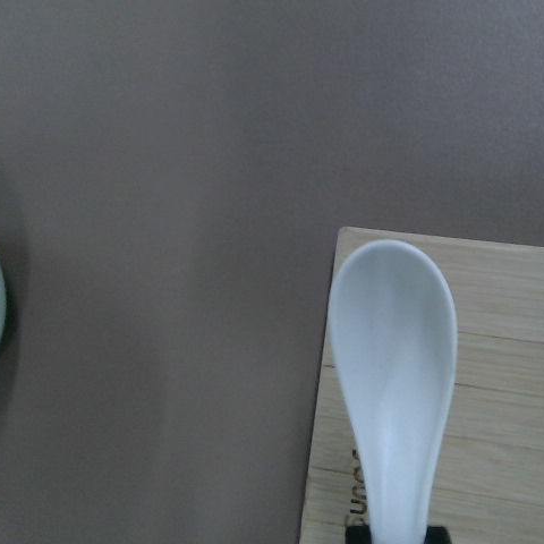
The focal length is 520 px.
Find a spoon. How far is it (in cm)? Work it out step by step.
Position in the image: (391, 314)
Opposite edges: (342, 392), (451, 392)
Size in the image = 451 − 342 = 109 px
Physical size ≈ 3.4 cm
Distance = focal length × physical size / size in the image = 520 × 3.4 / 109 = 16.2 cm
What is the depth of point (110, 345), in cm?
26.6
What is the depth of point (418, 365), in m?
0.16
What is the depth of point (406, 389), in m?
0.16
